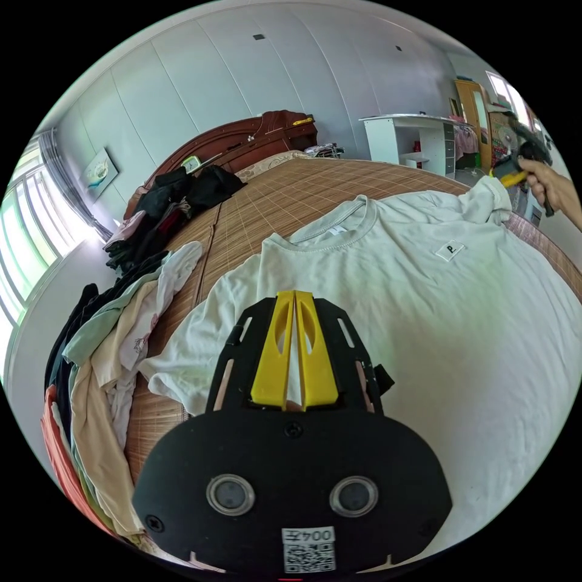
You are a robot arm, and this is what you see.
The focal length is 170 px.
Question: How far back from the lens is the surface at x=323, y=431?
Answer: 1.8 inches

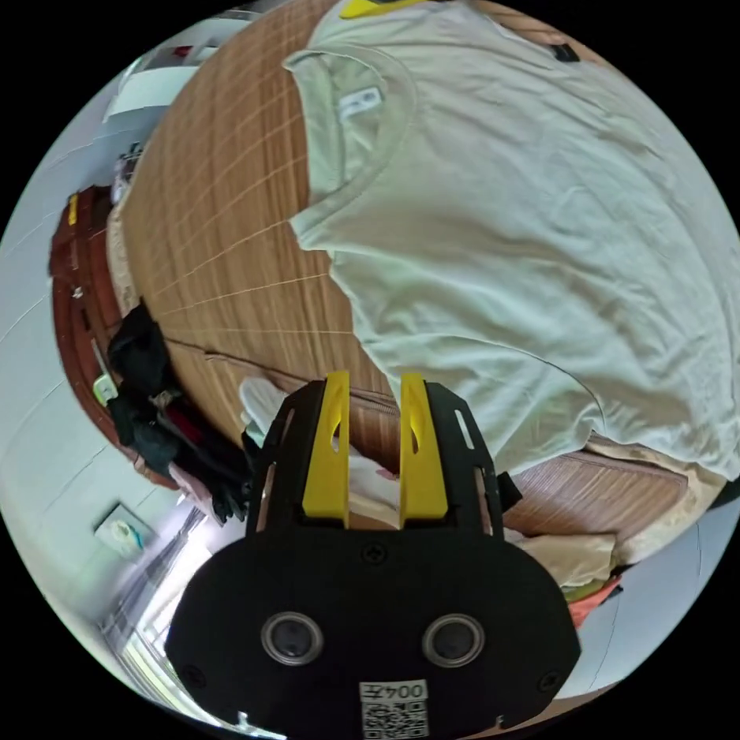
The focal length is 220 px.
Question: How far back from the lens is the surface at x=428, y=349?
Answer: 8.3 inches

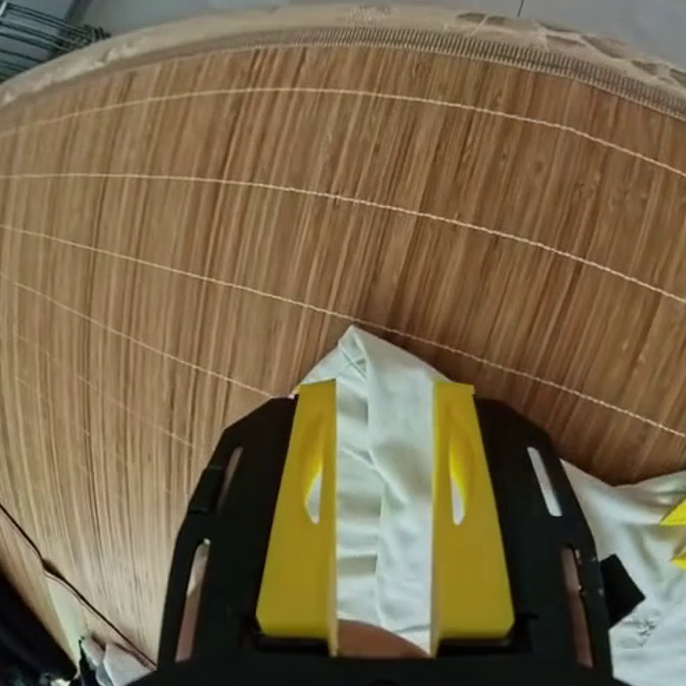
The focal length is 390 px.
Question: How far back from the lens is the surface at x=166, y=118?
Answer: 11.3 inches

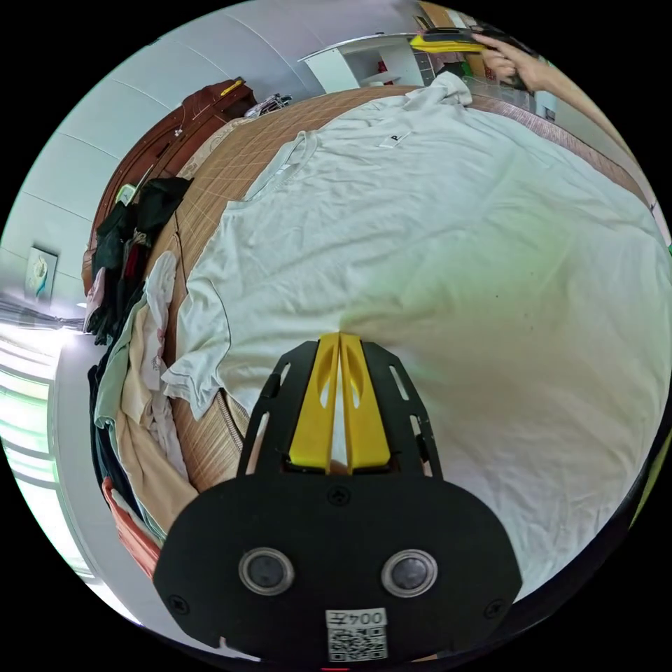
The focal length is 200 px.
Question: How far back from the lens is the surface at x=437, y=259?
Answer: 6.7 inches

